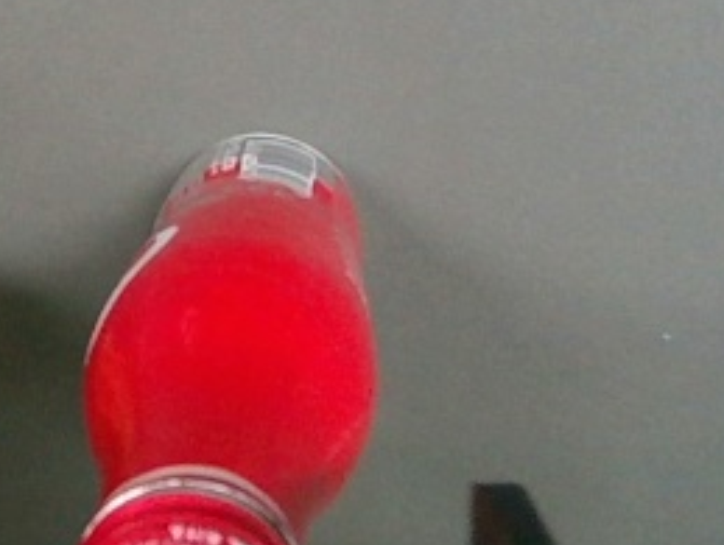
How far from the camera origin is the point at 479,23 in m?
0.28

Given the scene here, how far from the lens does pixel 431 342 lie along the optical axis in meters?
0.31

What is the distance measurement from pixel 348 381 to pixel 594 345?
15.2 cm

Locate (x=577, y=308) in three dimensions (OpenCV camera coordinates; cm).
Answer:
(5.8, 0.9, 31.0)

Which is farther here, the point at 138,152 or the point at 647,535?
the point at 647,535

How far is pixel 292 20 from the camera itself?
0.916 ft

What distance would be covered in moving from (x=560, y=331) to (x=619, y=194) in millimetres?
42

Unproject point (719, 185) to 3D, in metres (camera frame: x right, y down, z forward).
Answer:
(0.095, -0.024, 0.302)

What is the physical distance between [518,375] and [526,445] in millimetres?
22

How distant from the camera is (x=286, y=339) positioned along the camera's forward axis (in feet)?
0.56

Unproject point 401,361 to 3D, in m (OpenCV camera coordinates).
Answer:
(0.010, 0.024, 0.312)

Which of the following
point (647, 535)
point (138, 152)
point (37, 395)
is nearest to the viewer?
point (138, 152)

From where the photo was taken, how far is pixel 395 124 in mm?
290

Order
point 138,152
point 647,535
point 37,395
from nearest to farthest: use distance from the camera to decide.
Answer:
point 138,152, point 37,395, point 647,535

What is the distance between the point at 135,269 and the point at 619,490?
186mm

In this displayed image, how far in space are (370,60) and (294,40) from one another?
0.02 metres

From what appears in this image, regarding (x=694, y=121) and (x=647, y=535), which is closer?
(x=694, y=121)

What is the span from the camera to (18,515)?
0.32 m

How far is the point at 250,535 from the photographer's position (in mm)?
125

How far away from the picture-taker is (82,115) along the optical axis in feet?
0.93

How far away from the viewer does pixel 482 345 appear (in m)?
0.31

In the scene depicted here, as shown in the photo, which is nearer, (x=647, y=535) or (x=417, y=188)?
(x=417, y=188)

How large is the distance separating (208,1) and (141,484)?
17.4 centimetres
